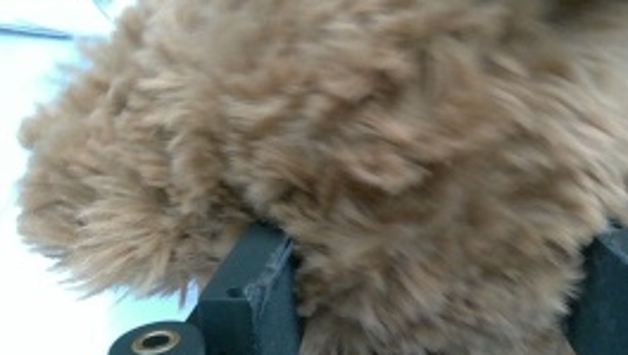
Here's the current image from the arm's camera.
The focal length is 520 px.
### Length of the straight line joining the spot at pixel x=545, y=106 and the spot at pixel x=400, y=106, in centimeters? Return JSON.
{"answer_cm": 2.3}

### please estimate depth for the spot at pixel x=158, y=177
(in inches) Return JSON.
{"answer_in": 4.2}

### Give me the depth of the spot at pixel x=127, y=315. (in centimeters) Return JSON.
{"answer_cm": 18.7}

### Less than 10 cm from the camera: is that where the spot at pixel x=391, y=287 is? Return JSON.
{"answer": true}

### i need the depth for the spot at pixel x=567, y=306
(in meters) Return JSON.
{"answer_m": 0.085}

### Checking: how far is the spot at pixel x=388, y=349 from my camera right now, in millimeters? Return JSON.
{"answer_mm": 90}

